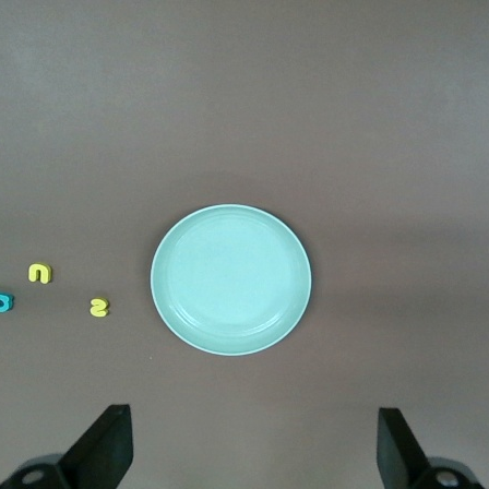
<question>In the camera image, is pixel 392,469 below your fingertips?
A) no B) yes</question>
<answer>B</answer>
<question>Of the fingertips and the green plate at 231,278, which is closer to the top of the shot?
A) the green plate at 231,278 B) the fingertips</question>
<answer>A</answer>
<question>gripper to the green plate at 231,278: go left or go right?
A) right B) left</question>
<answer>B</answer>
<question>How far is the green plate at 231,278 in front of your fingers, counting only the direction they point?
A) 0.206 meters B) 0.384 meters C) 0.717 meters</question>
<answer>B</answer>
